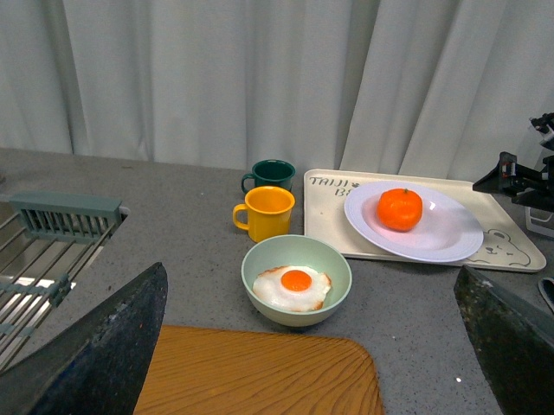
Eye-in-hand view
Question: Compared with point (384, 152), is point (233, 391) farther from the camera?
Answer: no

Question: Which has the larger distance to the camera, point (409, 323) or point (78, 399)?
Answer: point (409, 323)

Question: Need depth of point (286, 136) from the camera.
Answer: 713 millimetres

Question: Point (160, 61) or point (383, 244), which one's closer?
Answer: point (383, 244)

